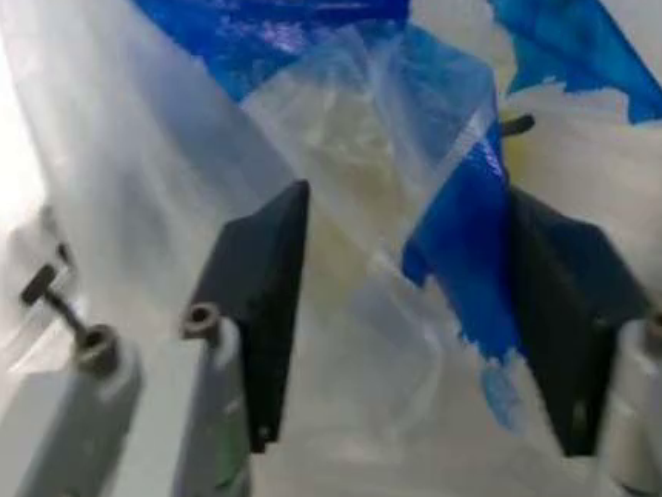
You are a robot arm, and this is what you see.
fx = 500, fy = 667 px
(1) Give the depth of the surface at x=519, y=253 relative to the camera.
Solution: About 12.4 cm.
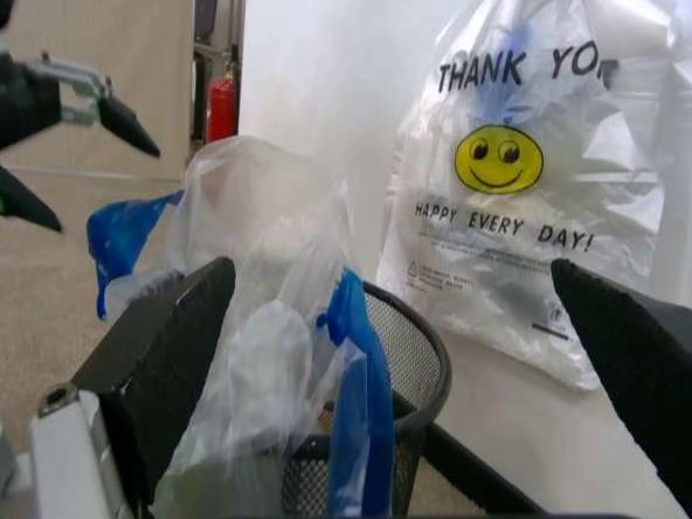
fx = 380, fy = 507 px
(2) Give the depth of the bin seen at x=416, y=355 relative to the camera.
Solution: About 34.2 cm.
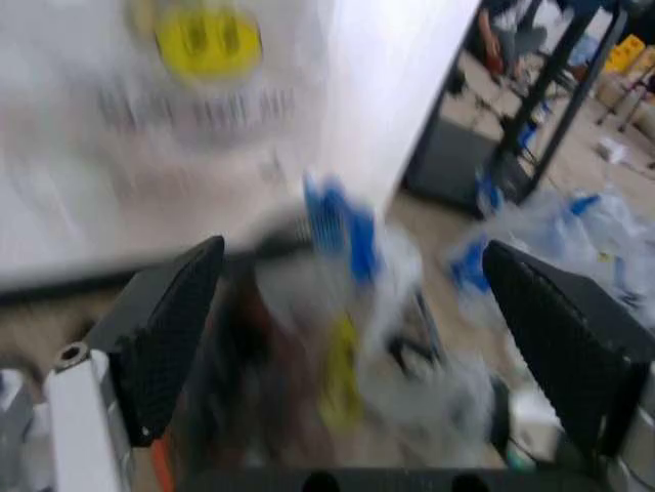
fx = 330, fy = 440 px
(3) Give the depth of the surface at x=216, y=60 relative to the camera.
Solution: About 34.8 cm.
